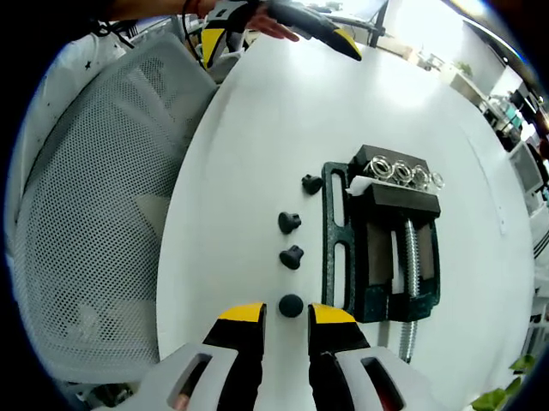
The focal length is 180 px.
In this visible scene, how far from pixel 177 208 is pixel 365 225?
17.8 cm

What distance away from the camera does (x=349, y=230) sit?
15.4 cm

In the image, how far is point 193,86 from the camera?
207mm

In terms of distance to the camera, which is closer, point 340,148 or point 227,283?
point 227,283

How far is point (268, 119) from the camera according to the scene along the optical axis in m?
0.208

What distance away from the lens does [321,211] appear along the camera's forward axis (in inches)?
6.57

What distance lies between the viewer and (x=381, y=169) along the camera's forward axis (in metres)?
0.129

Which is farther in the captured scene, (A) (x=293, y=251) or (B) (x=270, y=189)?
(B) (x=270, y=189)

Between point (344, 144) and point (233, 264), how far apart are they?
0.179m

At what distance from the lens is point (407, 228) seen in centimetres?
12.4

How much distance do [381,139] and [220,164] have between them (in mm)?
207

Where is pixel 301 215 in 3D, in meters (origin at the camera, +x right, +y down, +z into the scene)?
(0.016, -0.002, 0.165)

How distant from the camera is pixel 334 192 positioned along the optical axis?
0.564 feet

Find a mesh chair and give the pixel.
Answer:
(94, 214)

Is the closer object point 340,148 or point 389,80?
point 340,148

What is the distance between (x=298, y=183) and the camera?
0.578 ft

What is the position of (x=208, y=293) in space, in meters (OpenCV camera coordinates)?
(-0.065, 0.066, 0.140)

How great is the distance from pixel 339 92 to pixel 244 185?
0.747 feet
